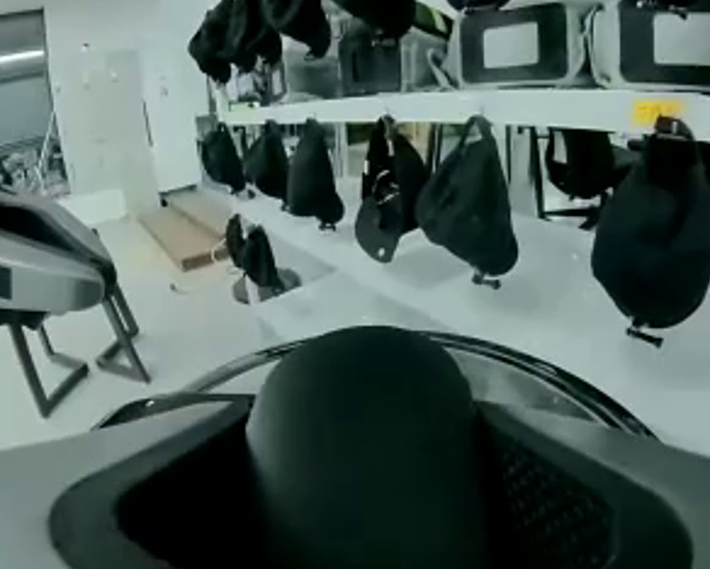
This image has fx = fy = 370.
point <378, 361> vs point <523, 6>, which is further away Point <523, 6>.
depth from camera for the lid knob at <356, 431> 92 millimeters.
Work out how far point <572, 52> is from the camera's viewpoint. 506 millimeters.
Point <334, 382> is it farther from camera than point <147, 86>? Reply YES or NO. NO.
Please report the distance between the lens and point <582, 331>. 605 millimeters.
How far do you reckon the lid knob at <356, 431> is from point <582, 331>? 657 millimeters.
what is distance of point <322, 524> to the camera 78 millimeters.
